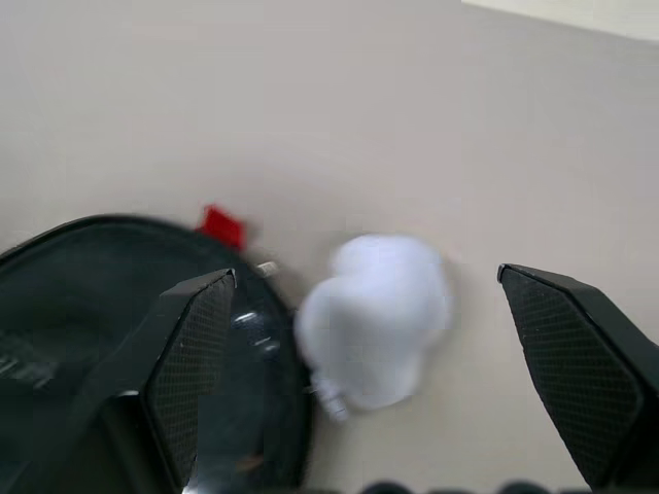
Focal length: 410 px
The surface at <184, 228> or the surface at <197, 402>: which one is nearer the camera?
The surface at <197, 402>.

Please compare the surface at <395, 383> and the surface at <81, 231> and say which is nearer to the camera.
The surface at <395, 383>.

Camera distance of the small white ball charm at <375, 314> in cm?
18.8 centimetres.

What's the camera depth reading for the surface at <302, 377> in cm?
17.4 centimetres.

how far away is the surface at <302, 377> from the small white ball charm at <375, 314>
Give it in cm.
4.4 centimetres.

